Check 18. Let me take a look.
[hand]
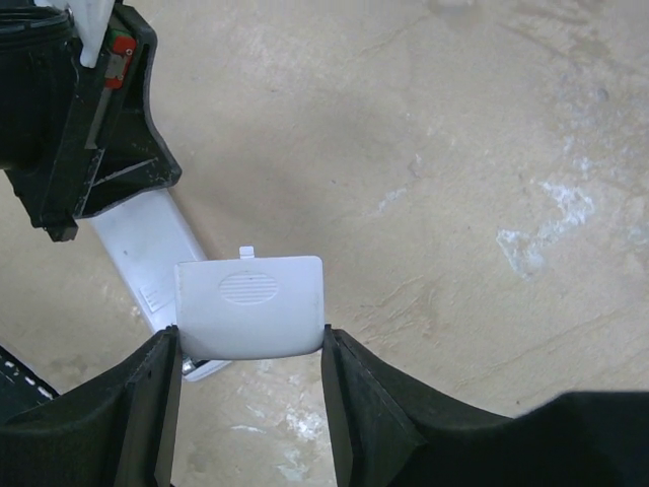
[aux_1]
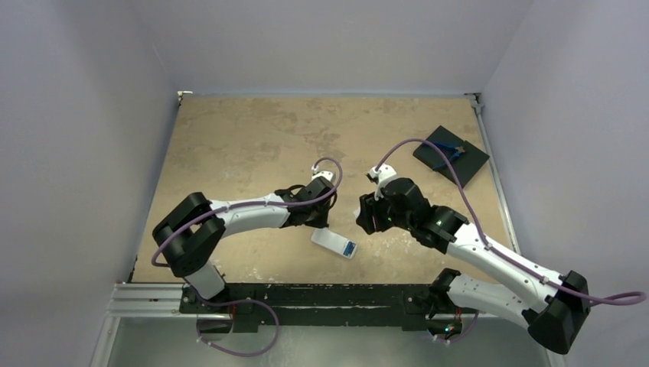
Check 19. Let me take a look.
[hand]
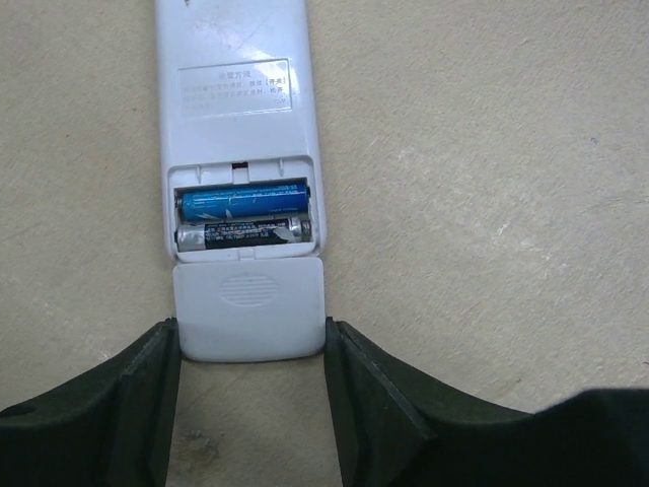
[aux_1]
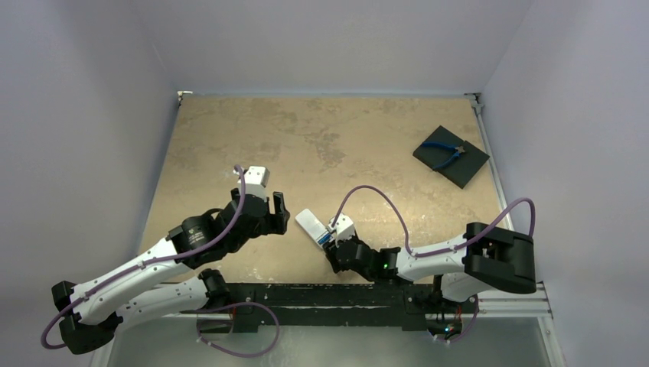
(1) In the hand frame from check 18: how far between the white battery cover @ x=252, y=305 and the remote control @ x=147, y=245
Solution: ~6.4 inches
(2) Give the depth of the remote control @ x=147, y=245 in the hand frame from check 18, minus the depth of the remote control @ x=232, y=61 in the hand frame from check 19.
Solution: 5.3 inches
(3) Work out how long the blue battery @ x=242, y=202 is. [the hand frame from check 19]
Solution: ~1.7 inches
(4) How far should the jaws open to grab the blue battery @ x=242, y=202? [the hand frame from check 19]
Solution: ~0.4 inches
